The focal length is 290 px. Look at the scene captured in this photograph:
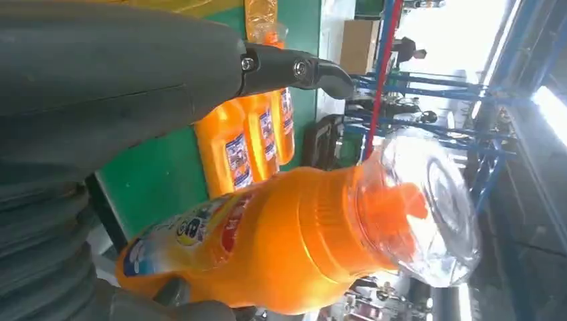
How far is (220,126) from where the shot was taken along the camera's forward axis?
405 mm
